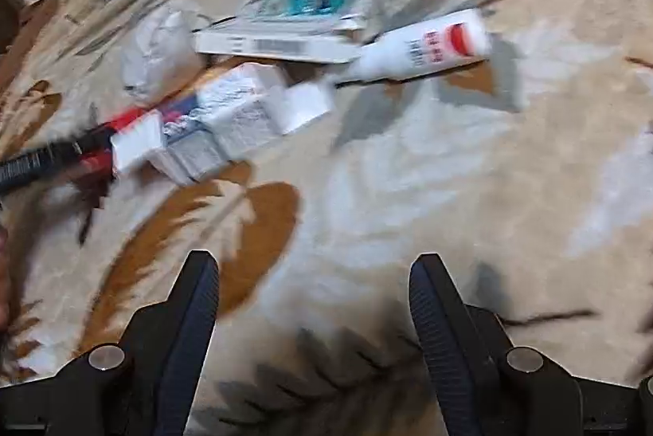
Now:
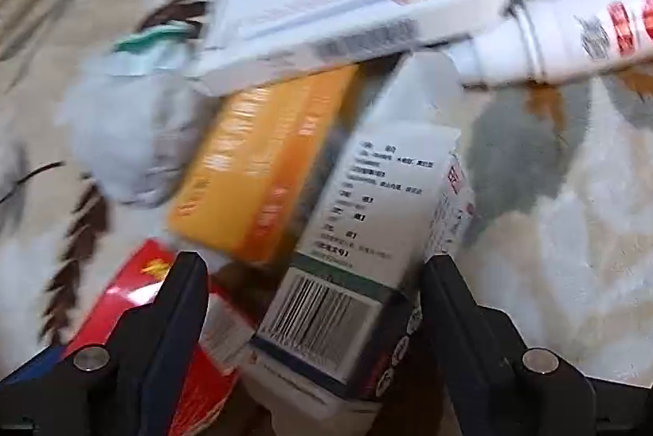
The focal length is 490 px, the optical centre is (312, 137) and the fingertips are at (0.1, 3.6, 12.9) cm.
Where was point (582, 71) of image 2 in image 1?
[417, 73]
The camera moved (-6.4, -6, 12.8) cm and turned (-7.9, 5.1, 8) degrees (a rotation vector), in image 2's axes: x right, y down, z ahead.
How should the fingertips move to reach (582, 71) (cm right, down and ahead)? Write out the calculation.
Match in image 1: (417, 73)
Lens distortion: too large to triangulate
Depth by eye ~ 14.2 cm
Right of the camera ~ 8.8 cm
Down from the camera ~ -2.2 cm
From the fingertips = (right, down, depth) - fingertips = (8.8, -2.2, 14.2) - (0.1, 3.6, 12.9) = (8.7, -5.8, 1.3) cm
Between the fingers? no
